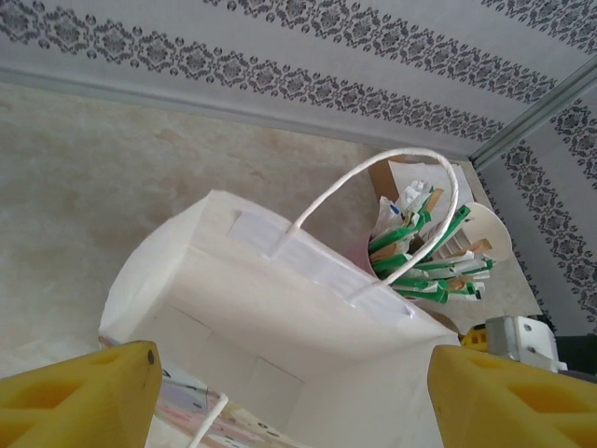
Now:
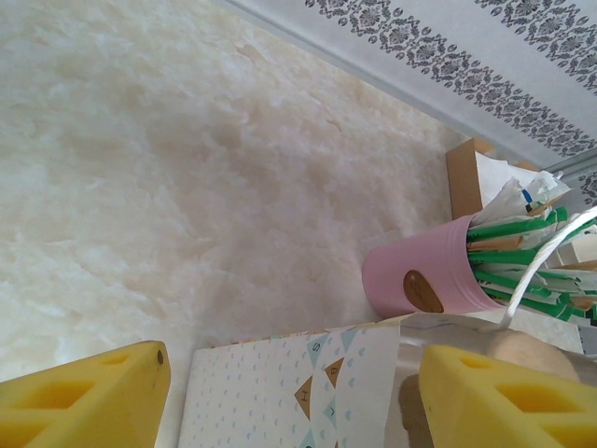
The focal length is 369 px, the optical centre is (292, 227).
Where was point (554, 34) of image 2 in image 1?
[423, 52]
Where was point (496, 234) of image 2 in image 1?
[383, 245]
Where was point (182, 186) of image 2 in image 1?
hidden
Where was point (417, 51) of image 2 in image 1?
[316, 92]
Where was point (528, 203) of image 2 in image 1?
[400, 214]
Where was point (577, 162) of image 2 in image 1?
[495, 143]
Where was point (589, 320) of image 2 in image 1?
[474, 295]
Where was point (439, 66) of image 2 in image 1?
[340, 99]
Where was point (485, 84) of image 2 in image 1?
[385, 102]
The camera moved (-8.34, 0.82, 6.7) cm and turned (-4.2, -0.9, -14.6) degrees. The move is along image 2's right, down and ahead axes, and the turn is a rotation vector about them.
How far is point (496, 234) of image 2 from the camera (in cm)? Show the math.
Match in image 1: (383, 245)
Lens distortion: small
With the camera's turn undone = (383, 245) rotated by (4.2, 0.9, 14.6) degrees = (385, 241)
Parallax in x = 385 - 496 = -111 px
Pixels from centre = 385 - 292 = 93 px
Depth = (focal length × move right - pixels from centre × move ahead) / parallax = (369 × (-8.34) - 93 × 6.7) / (-111) = (-3077.46 - 623.1) / (-111) = -3700.56 / (-111) = 33.3 cm
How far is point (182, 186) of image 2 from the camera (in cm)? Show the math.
Match in image 1: hidden, so can't triangulate
Depth ≈ 39.7 cm
